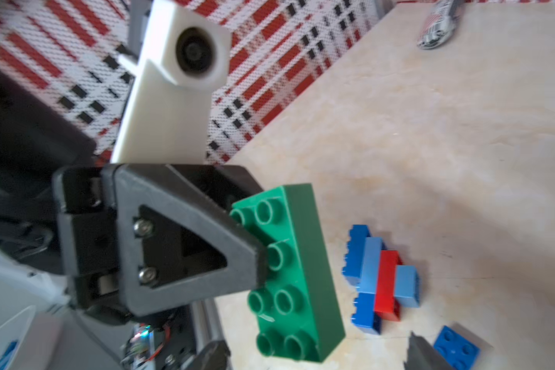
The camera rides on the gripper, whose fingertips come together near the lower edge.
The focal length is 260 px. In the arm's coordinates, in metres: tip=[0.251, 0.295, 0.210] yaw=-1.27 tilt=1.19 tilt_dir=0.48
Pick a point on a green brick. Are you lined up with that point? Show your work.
Green brick: pixel (293, 306)
Going straight down, the gripper lands at: (318, 362)
Gap right in the picture ~ -0.004 m
Gap up in the picture ~ 0.015 m
Picture right, in the arm's axes = (cos(yaw), sin(yaw)) = (cos(-1.27), sin(-1.27)) = (0.296, -0.955)
Picture up, in the arm's axes = (-sin(yaw), cos(yaw)) = (0.955, 0.296)
Move = gap right * picture right + gap up * picture up = -0.004 * (0.296, -0.955) + 0.015 * (0.955, 0.296) = (0.013, 0.008) m
Target = tip + move = (0.251, 0.295) + (0.013, 0.008) = (0.264, 0.303) m
Distance to move = sqrt(0.013**2 + 0.008**2) = 0.015 m
Lined up (within 0.02 m)? 0.015 < 0.02, so yes
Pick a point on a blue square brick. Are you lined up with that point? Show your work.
Blue square brick: pixel (460, 353)
Going straight down, the gripper lands at: (318, 362)
Gap right in the picture ~ 0.060 m
Gap up in the picture ~ 0.036 m
Picture right, in the arm's axes = (cos(yaw), sin(yaw)) = (cos(-1.27), sin(-1.27)) = (0.296, -0.955)
Picture up, in the arm's axes = (-sin(yaw), cos(yaw)) = (0.955, 0.296)
Move = gap right * picture right + gap up * picture up = 0.060 * (0.296, -0.955) + 0.036 * (0.955, 0.296) = (0.052, -0.047) m
Target = tip + move = (0.251, 0.295) + (0.052, -0.047) = (0.303, 0.248) m
Distance to move = sqrt(0.052**2 + (-0.047)**2) = 0.070 m
Lined up (within 0.02 m)? 0.070 >= 0.02, so no
